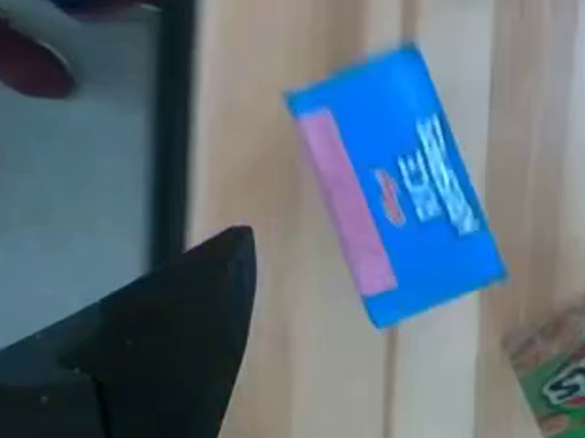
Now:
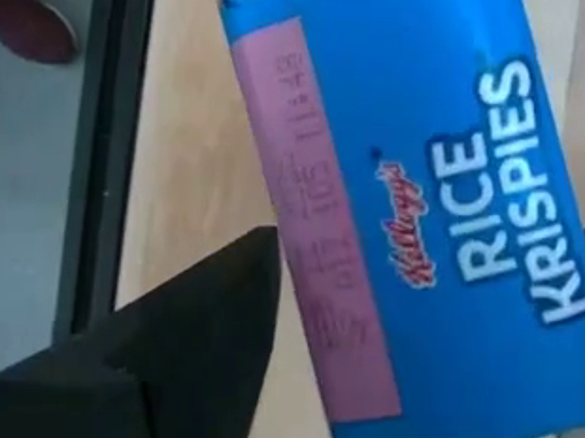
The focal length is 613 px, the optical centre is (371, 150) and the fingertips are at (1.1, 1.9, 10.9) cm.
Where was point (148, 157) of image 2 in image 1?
[205, 179]
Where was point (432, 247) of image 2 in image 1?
[403, 207]
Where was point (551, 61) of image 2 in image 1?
[475, 90]
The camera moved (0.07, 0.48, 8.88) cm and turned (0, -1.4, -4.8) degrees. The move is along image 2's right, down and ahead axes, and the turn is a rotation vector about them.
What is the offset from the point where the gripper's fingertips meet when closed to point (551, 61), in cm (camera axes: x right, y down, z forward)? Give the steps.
Same point in image 1: (475, 90)
Lens distortion: small
Corrected for the turn = (475, 90) rotated by (0, 1.4, 4.8) degrees = (495, 99)
Parallax in x = 495 − 551 = -56 px
Pixels from centre = 495 − 371 = 124 px
Depth = (focal length × move right − pixels from centre × move ahead) ÷ parallax = (613 × 0.07 − 124 × 8.88) ÷ (-56) = (42.91 − 1101.12) ÷ (-56) = -1058.21 ÷ (-56) = 18.9 cm
Right of the camera = (x − centre x) × depth ÷ focal length = (551 − 371) × 18.9 ÷ 613 = 5.5 cm
Down from the camera = (y − centre y) × depth ÷ focal length = (61 − 150) × 18.9 ÷ 613 = -2.7 cm
From the fingertips = (right, down, depth) − fingertips = (5.5, -2.7, 18.9) − (1.1, 1.9, 10.9) = (4.4, -4.6, 8.0) cm
If I closed now, would that point be between the fingertips? no
